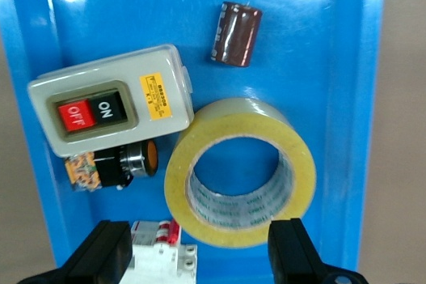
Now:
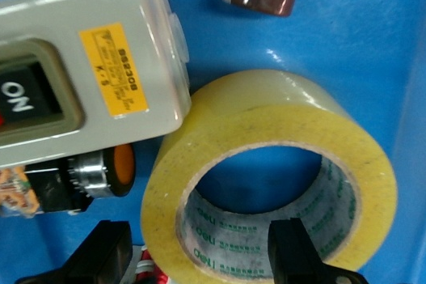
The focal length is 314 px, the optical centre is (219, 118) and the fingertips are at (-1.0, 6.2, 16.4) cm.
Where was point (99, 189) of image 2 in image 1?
[138, 171]
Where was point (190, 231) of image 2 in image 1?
[193, 197]
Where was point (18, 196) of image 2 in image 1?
[86, 176]
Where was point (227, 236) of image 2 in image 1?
[217, 206]
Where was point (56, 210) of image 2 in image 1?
[110, 185]
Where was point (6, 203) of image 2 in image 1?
[78, 181]
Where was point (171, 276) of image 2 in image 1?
[181, 224]
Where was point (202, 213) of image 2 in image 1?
[201, 192]
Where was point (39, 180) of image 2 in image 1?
[101, 165]
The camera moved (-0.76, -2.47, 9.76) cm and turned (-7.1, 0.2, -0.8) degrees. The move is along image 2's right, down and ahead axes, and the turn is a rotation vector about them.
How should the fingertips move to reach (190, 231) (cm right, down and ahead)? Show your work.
Match in image 1: (193, 197)
Lens distortion: small
Without the rotation = (193, 197) rotated by (7.1, -0.2, 0.8) degrees = (192, 156)
Parallax in y = 156 − 231 = -75 px
Pixels from centre = 156 − 118 = 38 px
Depth = (focal length × move down − pixels from centre × move ahead) ÷ parallax = (314 × (-2.47) − 38 × 9.76) ÷ (-75) = (-775.58 − 370.88) ÷ (-75) = -1146.46 ÷ (-75) = 15.3 cm
Right of the camera = (x − centre x) × depth ÷ focal length = (190 − 219) × 15.3 ÷ 314 = -1.4 cm
Down from the camera = (y − centre y) × depth ÷ focal length = (231 − 118) × 15.3 ÷ 314 = 5.5 cm
From the fingertips = (right, down, depth) − fingertips = (-1.4, 5.5, 15.3) − (-1.0, 6.2, 16.4) = (-0.4, -0.7, -1.1) cm
Between the fingers? yes
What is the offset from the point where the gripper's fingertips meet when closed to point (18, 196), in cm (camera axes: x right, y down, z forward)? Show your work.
Match in image 1: (86, 176)
Lens distortion: small
Without the rotation = (86, 176) rotated by (7.1, -0.2, 0.8) degrees = (86, 135)
Parallax in x = 86 − 18 = 68 px
Pixels from centre = 86 − 219 = -133 px
Depth = (focal length × move right − pixels from centre × move ahead) ÷ parallax = (314 × (-0.76) − (-133) × 9.76) ÷ 68 = (-238.64 − (-1298.08)) ÷ 68 = 1059.44 ÷ 68 = 15.6 cm
Right of the camera = (x − centre x) × depth ÷ focal length = (18 − 219) × 15.6 ÷ 314 = -10.0 cm
Down from the camera = (y − centre y) × depth ÷ focal length = (196 − 118) × 15.6 ÷ 314 = 3.9 cm
From the fingertips = (right, down, depth) − fingertips = (-10.0, 3.9, 15.6) − (-1.0, 6.2, 16.4) = (-9.0, -2.3, -0.8) cm
Between the fingers? no
